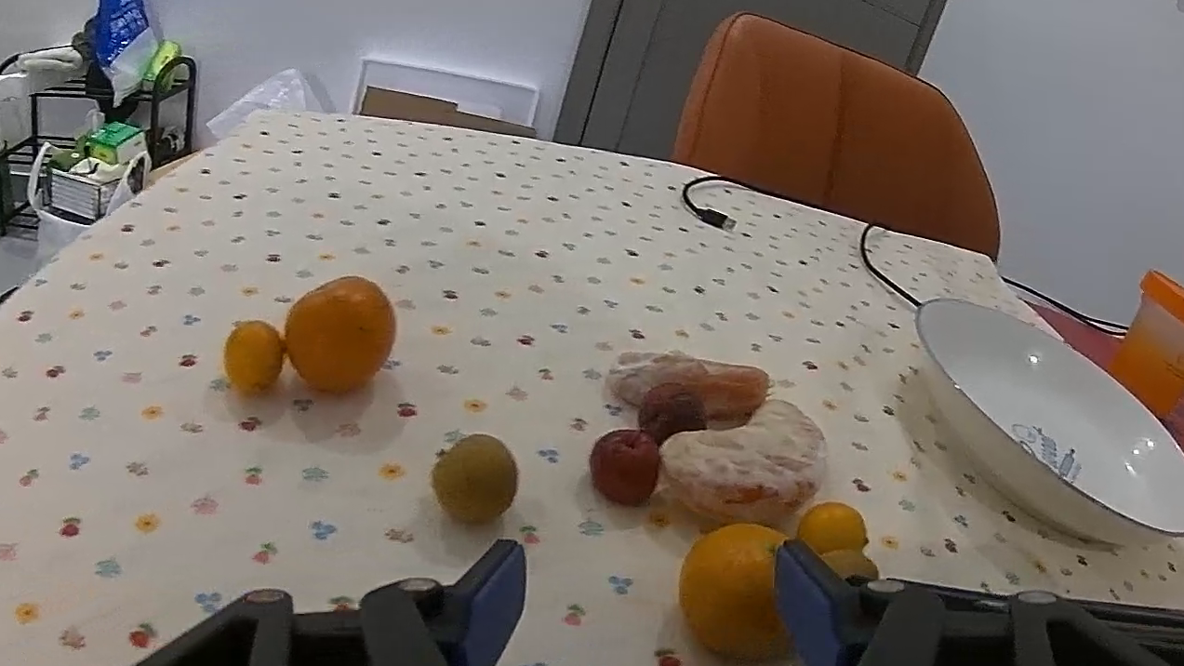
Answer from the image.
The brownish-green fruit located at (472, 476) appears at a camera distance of 19.4 centimeters.
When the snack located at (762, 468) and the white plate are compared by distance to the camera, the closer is the snack.
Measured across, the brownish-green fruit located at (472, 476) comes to 2.6 centimeters.
